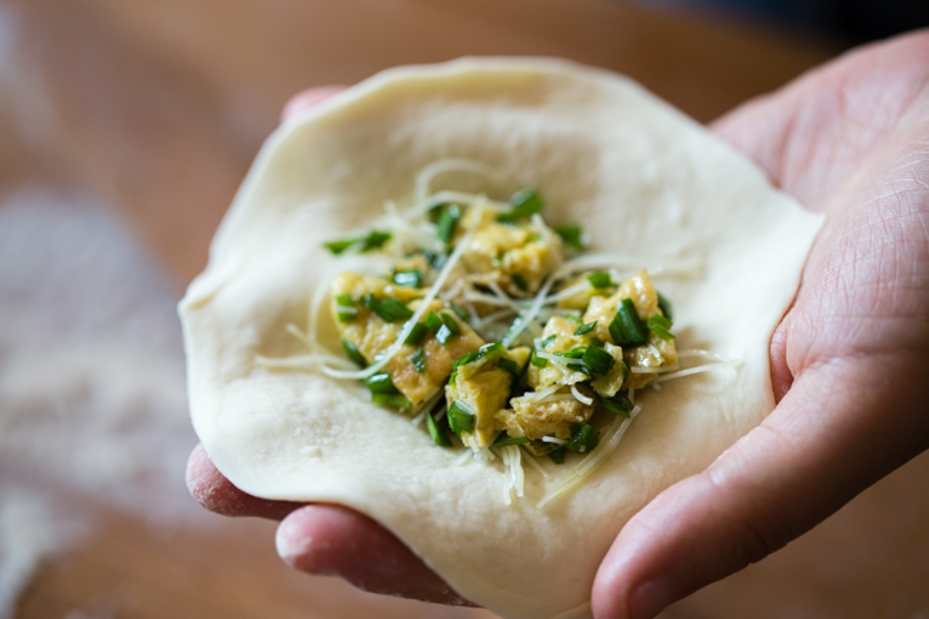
Question: So how far away from us is the scrambled egg piece seen at column 388, row 333 in this picture? Measure in cm.
Answer: 13.7 centimetres.

Question: What's the depth of the green chive piece seen at column 360, row 242 in this frame? Measure in cm.
Answer: 15.5 centimetres.

Question: How far is it from the green chive piece seen at column 360, row 242 over to the scrambled egg piece seen at column 388, row 333? Measure in cm.
Answer: 2.4 centimetres.

Question: The surface at column 87, row 516 or the surface at column 842, row 352, farther from camera?
Answer: The surface at column 87, row 516.

